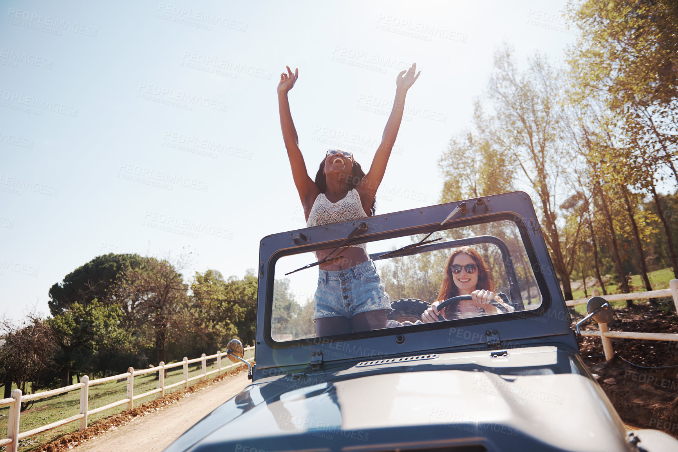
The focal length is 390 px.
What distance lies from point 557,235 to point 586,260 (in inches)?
489

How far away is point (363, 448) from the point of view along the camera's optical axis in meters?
0.95

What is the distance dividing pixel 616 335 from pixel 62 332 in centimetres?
2263

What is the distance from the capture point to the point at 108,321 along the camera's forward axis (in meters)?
21.2

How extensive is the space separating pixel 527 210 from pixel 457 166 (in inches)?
679

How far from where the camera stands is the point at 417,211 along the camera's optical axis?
7.39ft

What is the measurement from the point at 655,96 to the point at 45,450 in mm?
12667

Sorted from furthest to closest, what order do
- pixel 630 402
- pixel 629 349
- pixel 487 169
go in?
pixel 487 169 → pixel 629 349 → pixel 630 402

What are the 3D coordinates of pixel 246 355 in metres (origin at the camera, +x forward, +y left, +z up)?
(20.00, 4.73, -6.66)

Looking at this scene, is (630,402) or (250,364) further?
(630,402)

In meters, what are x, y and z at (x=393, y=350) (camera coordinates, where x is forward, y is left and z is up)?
(1.95, -0.27, -0.62)

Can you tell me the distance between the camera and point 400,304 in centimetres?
243

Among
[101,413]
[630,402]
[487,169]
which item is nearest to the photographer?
[630,402]

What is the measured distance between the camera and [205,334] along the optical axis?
22.0 metres

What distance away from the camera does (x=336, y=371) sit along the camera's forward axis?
1771 mm

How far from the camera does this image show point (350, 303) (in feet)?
7.53

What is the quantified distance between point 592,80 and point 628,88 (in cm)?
109

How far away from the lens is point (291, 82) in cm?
306

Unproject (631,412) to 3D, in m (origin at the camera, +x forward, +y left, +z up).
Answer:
(4.75, -3.56, -2.27)

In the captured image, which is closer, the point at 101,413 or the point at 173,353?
the point at 101,413

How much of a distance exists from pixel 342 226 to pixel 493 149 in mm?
16602

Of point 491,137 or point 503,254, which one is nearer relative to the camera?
point 503,254

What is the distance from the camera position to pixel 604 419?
1037 mm
